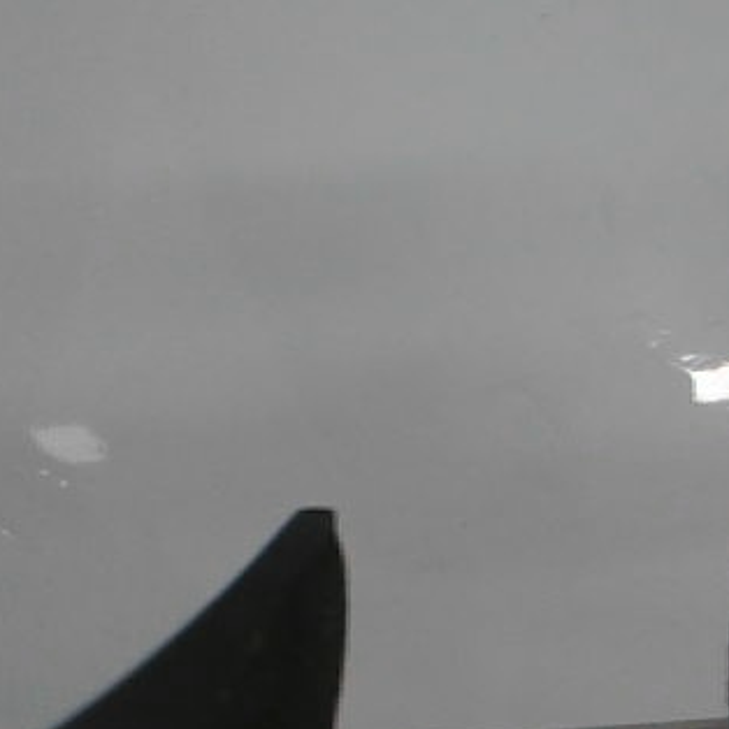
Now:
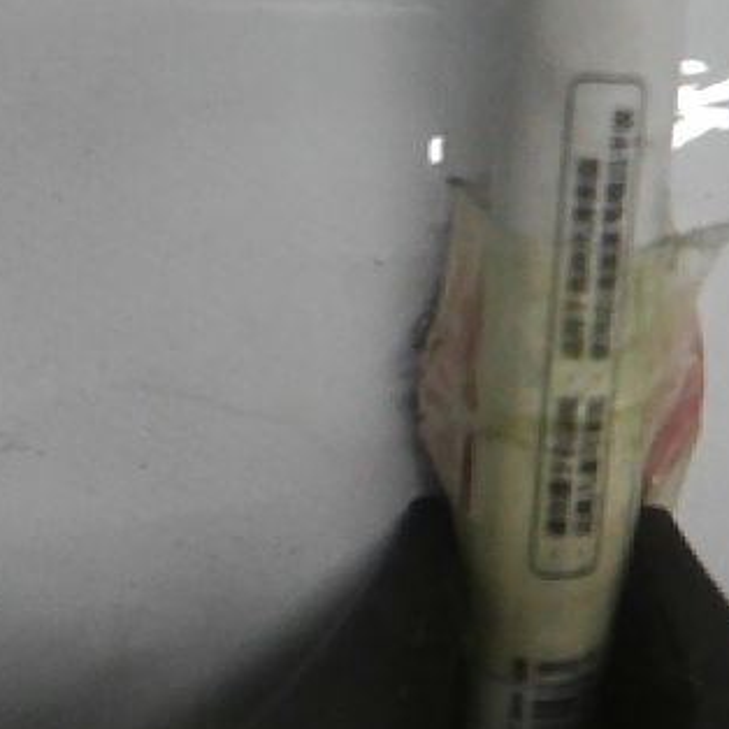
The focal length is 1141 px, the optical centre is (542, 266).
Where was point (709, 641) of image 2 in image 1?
on the gripper
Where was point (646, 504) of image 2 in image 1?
out of view
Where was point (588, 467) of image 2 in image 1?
out of view
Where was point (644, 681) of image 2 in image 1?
on the gripper
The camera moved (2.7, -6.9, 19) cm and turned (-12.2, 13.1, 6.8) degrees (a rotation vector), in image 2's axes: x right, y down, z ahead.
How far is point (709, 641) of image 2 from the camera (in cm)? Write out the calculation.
Match in image 1: it moves with the camera, so can't triangulate
Estimated depth ~ 8.7 cm
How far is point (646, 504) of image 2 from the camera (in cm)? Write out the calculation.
Match in image 1: out of view, so can't triangulate
Estimated depth ~ 11.5 cm
